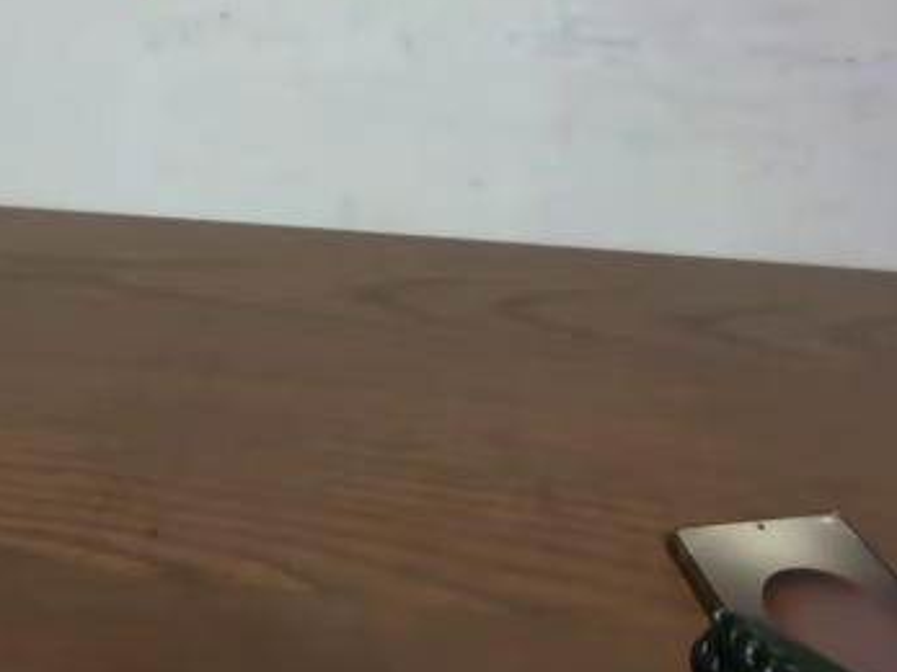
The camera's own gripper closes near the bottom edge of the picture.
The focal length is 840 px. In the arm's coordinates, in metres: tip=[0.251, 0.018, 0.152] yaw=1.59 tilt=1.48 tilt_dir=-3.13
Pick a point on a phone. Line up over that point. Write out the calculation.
Phone: at (792, 569)
Going straight down, the gripper lands: below the picture
Gap right in the picture ≈ 0.187 m
Gap up in the picture ≈ 0.174 m
Picture right, in the arm's axes = (cos(yaw), sin(yaw)) = (cos(1.59), sin(1.59)) = (-0.019, 1.000)
Picture up, in the arm's axes = (-sin(yaw), cos(yaw)) = (-1.000, -0.019)
Move = gap right × picture right + gap up × picture up = 0.187 × (-0.019, 1.000) + 0.174 × (-1.000, -0.019) = (-0.178, 0.184) m
New position = tip + move = (0.251, 0.018) + (-0.178, 0.184) = (0.073, 0.202) m
Distance to move = √((-0.178)² + 0.184²) = 0.256 m
Lined up already (within 0.02 m)? 0.256 ≥ 0.02, so no
